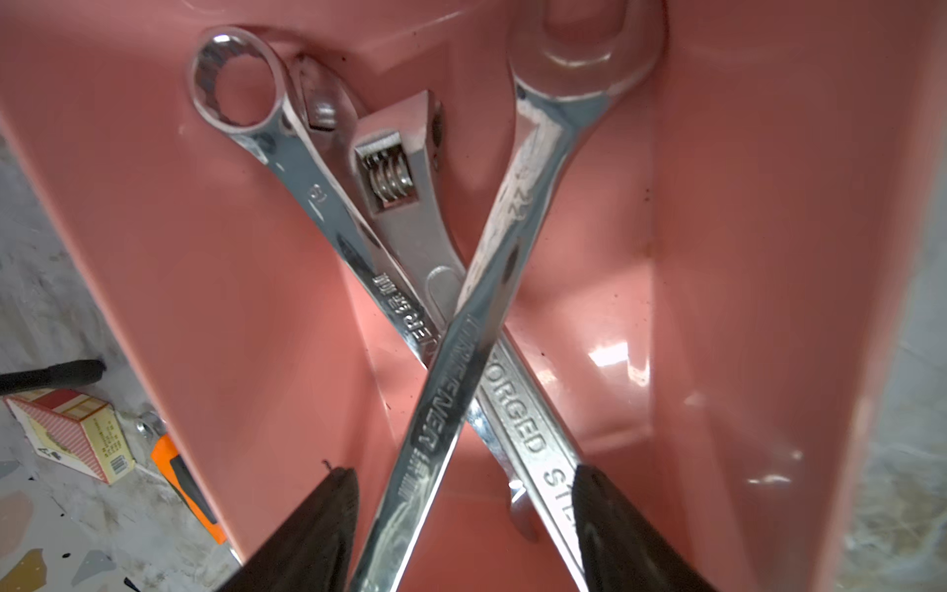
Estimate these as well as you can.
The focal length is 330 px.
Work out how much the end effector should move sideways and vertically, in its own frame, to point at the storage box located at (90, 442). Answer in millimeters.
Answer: Left 303 millimeters, then down 130 millimeters.
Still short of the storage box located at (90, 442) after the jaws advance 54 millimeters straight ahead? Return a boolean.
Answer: True
